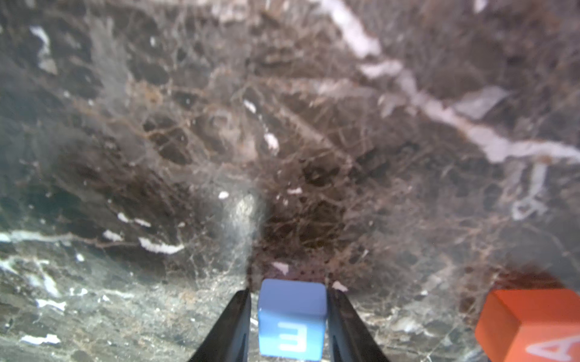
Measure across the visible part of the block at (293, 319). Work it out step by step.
Real span ≈ 2.7 cm
Opposite edges: (258, 317), (325, 322)
Apparent span = sqrt((325 - 258)^2 + (322 - 317)^2) = 67 px
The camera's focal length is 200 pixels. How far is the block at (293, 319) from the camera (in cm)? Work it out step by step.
Depth = focal length * real span / apparent span = 200 * 2.7 / 67 = 8.1 cm
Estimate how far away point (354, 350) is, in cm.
6.1
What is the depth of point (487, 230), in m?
0.08
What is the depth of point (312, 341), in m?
0.08
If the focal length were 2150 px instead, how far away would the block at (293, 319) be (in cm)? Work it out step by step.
Depth = focal length * real span / apparent span = 2150 * 2.7 / 67 = 86.6 cm
